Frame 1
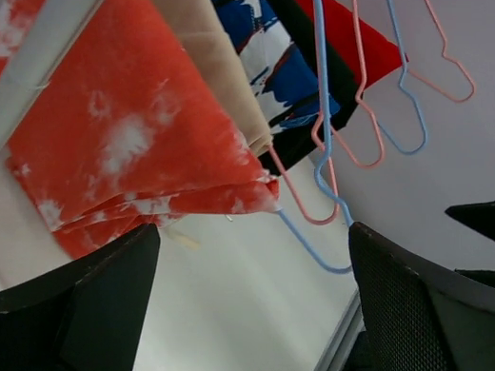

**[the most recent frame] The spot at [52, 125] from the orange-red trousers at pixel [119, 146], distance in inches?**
3.5 in.

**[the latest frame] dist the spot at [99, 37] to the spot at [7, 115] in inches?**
3.6 in.

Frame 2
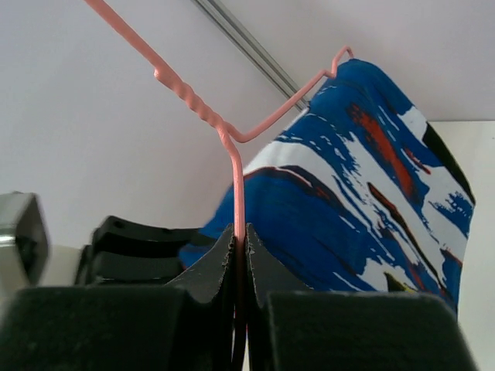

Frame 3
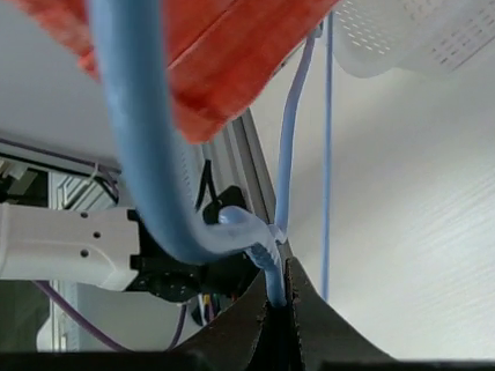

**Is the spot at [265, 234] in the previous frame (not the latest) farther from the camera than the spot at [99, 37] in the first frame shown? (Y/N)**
N.

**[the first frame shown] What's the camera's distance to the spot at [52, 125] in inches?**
13.1 in.

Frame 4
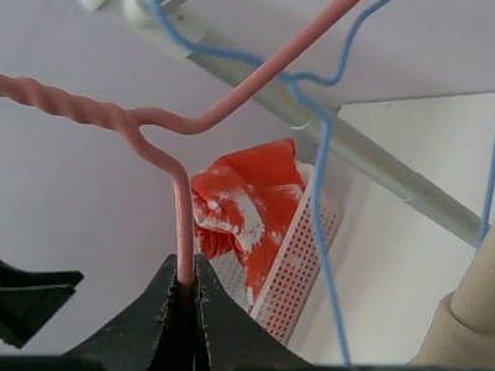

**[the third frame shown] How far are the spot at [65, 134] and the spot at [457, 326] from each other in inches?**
24.7 in.

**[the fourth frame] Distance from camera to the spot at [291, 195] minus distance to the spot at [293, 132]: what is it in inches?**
-10.7 in.

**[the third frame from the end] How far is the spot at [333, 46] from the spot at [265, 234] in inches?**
20.4 in.

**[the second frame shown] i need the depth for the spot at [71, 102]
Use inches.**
20.2 in.

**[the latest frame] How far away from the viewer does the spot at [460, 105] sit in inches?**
28.5 in.

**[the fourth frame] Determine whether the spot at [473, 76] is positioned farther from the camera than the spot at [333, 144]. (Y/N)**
Y.

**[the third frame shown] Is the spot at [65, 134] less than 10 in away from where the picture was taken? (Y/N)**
N.

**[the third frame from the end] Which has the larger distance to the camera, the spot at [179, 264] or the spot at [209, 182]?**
The spot at [209, 182].

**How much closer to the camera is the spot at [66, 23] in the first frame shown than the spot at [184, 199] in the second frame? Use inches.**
18.6 in.

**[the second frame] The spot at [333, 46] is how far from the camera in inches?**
22.1 in.

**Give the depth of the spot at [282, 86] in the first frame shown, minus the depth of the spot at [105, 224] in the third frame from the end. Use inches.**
7.9 in.

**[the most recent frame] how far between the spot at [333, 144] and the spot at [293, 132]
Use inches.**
29.4 in.

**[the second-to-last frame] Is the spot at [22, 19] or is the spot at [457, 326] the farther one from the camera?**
The spot at [22, 19].

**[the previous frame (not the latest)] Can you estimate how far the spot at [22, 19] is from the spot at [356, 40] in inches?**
16.4 in.

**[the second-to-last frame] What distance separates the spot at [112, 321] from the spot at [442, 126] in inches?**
23.5 in.

